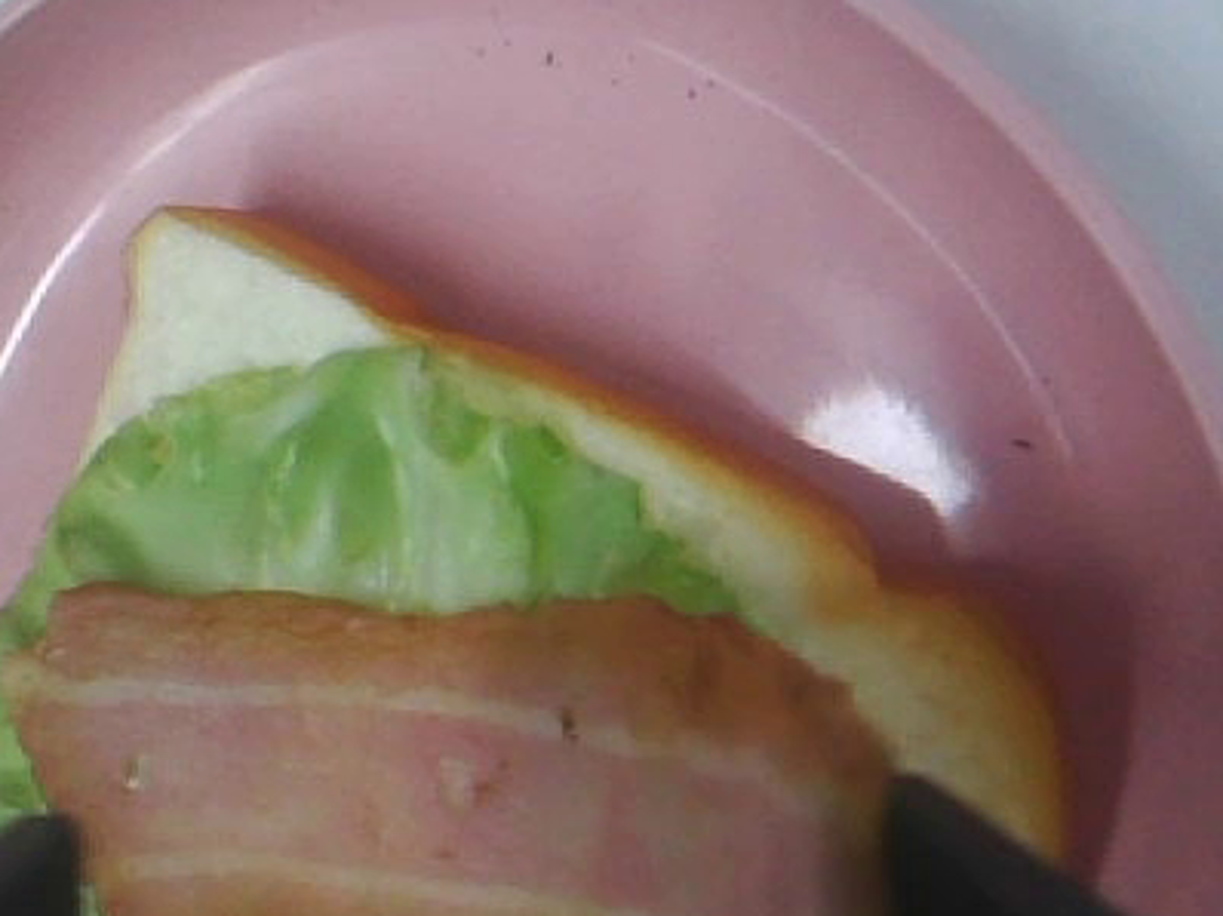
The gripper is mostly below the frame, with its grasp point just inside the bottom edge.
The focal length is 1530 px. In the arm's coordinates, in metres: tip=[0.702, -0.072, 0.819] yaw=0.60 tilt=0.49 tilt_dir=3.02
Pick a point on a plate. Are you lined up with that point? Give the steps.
Plate: pixel (646, 146)
Where the gripper would land: (469, 882)
Offset right in the image ~ -0.001 m
Offset up in the image ~ 0.072 m
Image right, in the arm's axes = (cos(yaw), sin(yaw)) = (cos(0.60), sin(0.60)) = (0.825, 0.565)
Image up, in the arm's axes = (-sin(yaw), cos(yaw)) = (-0.565, 0.825)
Move = offset right * image right + offset up * image up = -0.001 * (0.825, 0.565) + 0.072 * (-0.565, 0.825) = (-0.042, 0.059) m
Goal = tip + move = (0.702, -0.072) + (-0.042, 0.059) = (0.660, -0.013) m
Distance to move = sqrt((-0.042)**2 + 0.059**2) = 0.072 m
Lined up (within 0.02 m)? 0.072 >= 0.02, so no
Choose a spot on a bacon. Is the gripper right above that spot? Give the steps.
Bacon: pixel (606, 809)
Where the gripper would land: (469, 882)
Offset right in the image ~ 0.012 m
Offset up in the image ~ 0.009 m
Image right, in the arm's axes = (cos(yaw), sin(yaw)) = (cos(0.60), sin(0.60)) = (0.825, 0.565)
Image up, in the arm's axes = (-sin(yaw), cos(yaw)) = (-0.565, 0.825)
Move = offset right * image right + offset up * image up = 0.012 * (0.825, 0.565) + 0.009 * (-0.565, 0.825) = (0.005, 0.014) m
Goal = tip + move = (0.702, -0.072) + (0.005, 0.014) = (0.707, -0.058) m
Distance to move = sqrt(0.005**2 + 0.014**2) = 0.015 m
Lined up (within 0.02 m)? 0.015 < 0.02, so yes
